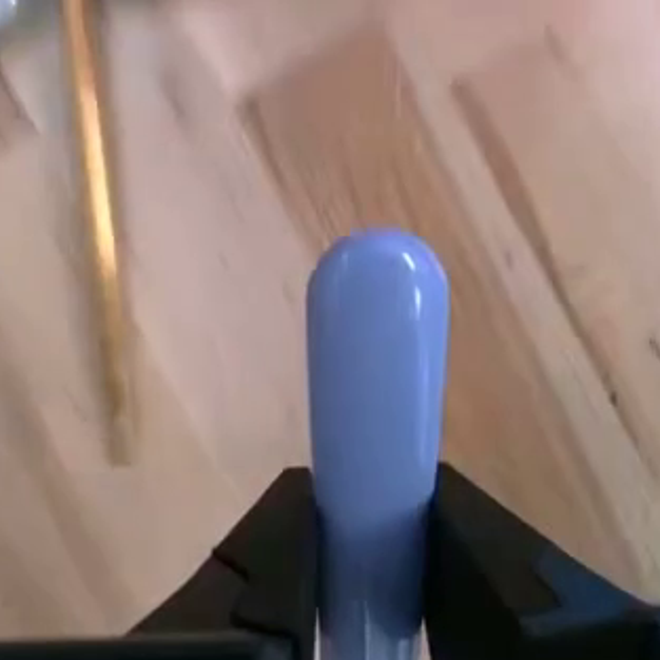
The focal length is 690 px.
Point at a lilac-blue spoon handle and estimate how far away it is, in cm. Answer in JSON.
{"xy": [378, 281], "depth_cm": 7.5}
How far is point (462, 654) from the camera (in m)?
0.072
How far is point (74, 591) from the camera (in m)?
0.177
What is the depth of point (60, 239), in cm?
17.0
